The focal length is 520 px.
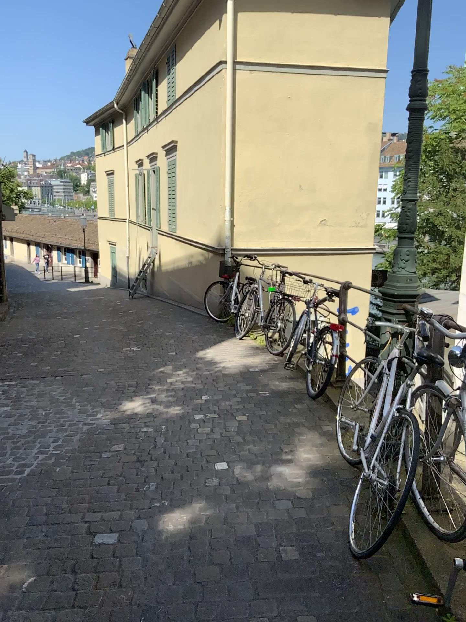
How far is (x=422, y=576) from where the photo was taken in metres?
2.14

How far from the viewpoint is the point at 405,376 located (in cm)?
273

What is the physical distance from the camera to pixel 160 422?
3992 mm

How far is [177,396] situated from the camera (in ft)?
15.4

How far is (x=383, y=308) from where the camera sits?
3186mm

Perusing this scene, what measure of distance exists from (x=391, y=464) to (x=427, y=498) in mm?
424

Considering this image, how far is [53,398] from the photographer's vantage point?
467 centimetres

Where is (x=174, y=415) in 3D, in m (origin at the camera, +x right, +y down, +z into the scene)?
(-0.47, 0.85, 4.16)

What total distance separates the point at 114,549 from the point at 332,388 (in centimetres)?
283

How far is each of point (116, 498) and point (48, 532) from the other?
41cm

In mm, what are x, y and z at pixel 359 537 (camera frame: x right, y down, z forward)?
(566, 1028, 2350)

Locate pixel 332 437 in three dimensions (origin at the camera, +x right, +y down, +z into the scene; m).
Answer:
(0.70, 0.91, 3.68)

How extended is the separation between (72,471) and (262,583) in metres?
1.53

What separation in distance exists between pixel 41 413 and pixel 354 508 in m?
2.83

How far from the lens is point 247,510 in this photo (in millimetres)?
2674

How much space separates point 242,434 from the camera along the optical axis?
3717mm

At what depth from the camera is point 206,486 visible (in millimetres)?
2951
